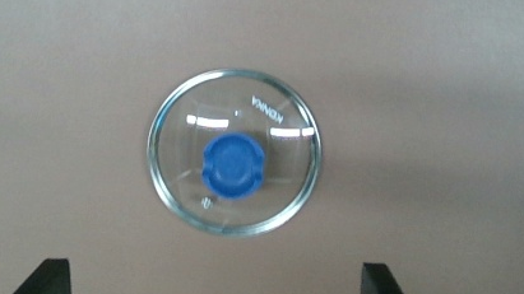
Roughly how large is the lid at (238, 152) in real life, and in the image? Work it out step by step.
Actual span ≈ 17.3 cm
Edge pixels: (148, 152), (320, 152)
Span in pixels = 320 − 148 = 172 px
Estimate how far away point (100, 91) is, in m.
0.49
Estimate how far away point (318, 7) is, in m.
0.48
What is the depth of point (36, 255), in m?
0.52
